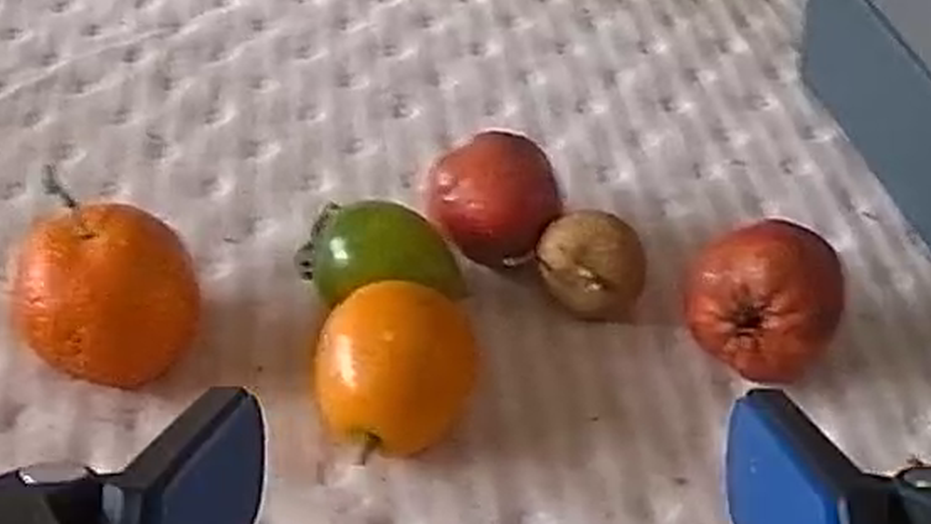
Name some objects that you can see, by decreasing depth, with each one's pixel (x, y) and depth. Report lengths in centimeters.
red fruit: [493, 195]; 27.5 cm
green fruit: [348, 249]; 26.0 cm
red fruit: [765, 299]; 25.1 cm
orange fruit: [110, 294]; 23.6 cm
orange fruit: [397, 361]; 23.1 cm

